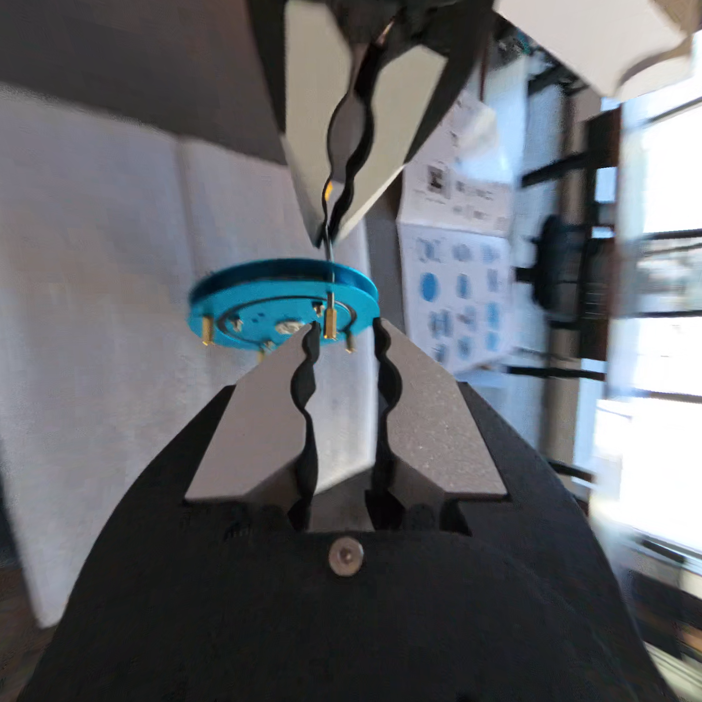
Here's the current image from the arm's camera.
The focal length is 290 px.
Prompt: What's the distance between the spot at pixel (656, 165) and the spot at pixel (195, 643)? [inches]
Response: roughly 165.5 inches

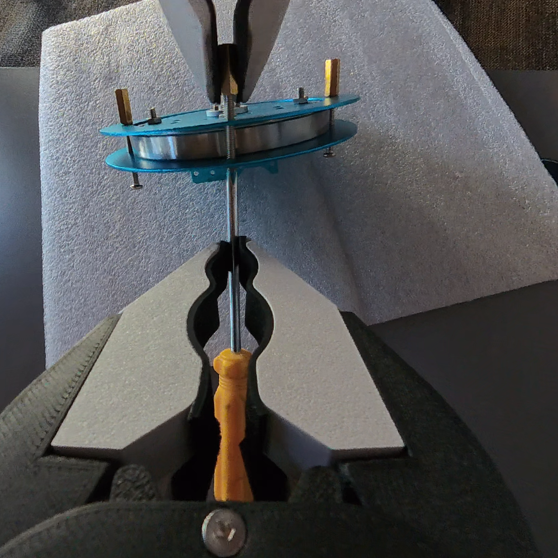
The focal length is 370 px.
Prompt: What's the distance between the spot at pixel (139, 326) and the spot at pixel (296, 133)? [inches]
Response: roughly 3.5 inches

